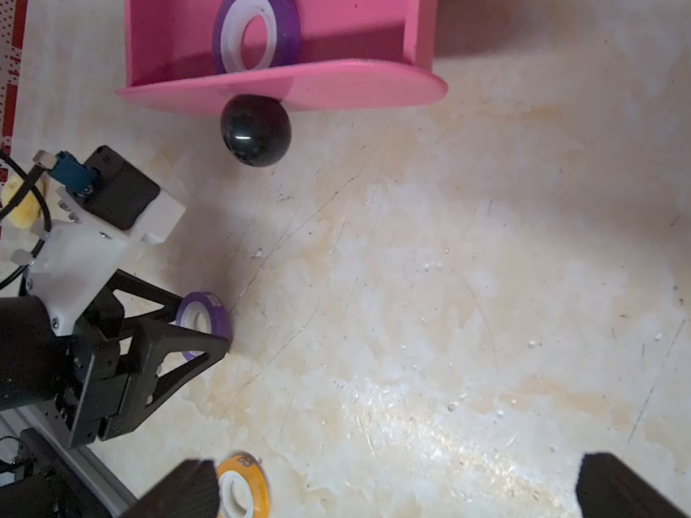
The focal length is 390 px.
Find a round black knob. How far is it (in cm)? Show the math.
Location: (254, 116)
Edge pixels: (221, 130), (291, 130)
Apparent span = 291 − 221 = 70 px
Actual span ≈ 3.0 cm
Depth = focal length × actual span / apparent span = 390 × 3.0 / 70 = 16.7 cm
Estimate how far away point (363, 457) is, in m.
0.25
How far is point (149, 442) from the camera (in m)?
0.36
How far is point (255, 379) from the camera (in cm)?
29.7
